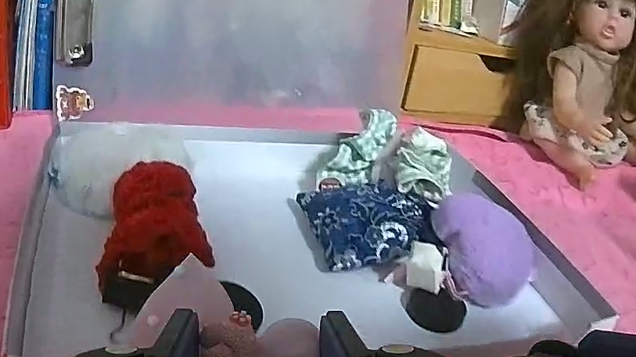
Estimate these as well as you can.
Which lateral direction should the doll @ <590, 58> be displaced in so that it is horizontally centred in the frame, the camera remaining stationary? left
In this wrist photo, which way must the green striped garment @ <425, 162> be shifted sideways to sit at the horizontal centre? left
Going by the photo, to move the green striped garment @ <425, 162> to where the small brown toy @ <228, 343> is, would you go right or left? left
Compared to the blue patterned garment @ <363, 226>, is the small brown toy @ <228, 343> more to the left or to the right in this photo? left
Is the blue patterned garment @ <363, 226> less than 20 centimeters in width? yep
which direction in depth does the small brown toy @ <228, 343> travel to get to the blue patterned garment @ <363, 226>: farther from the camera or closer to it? farther
